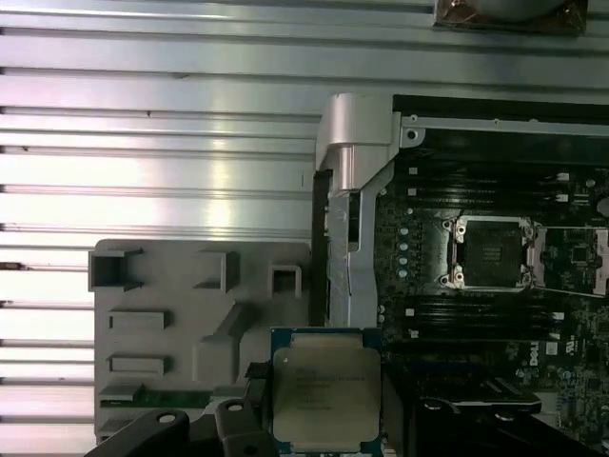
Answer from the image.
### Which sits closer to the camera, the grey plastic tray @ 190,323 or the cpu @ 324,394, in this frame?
cpu

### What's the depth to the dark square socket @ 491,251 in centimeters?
37.7

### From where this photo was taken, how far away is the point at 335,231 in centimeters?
29.4

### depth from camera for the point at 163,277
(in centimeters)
38.0

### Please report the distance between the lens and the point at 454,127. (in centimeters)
22.5

